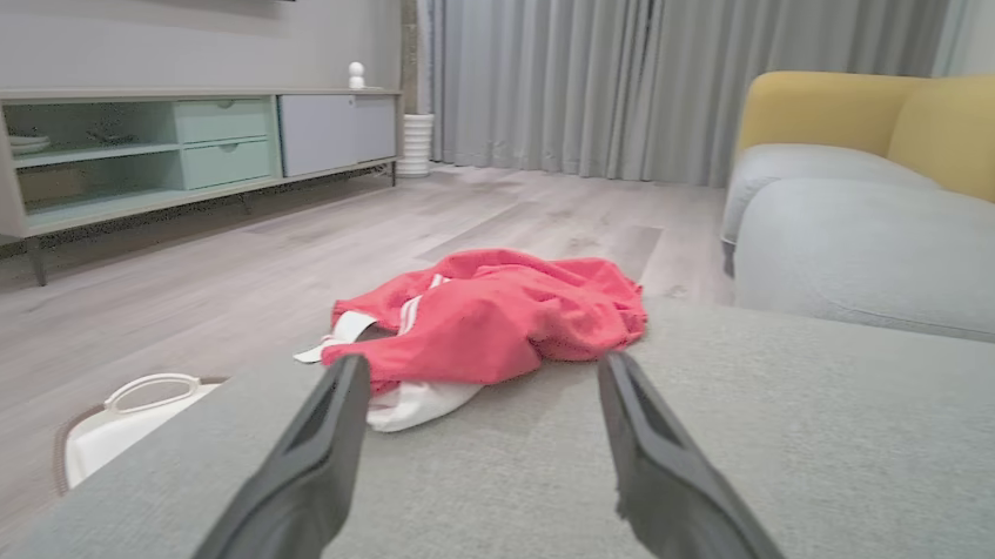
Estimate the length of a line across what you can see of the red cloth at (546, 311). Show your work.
Physical size ≈ 21.3 cm
Opposite edges: (375, 324), (642, 305)
Size in pixels = √((642 - 375)² + (324 - 305)²) = 268 px
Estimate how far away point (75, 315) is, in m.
1.390
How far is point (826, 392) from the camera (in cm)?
35.5
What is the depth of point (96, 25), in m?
1.861
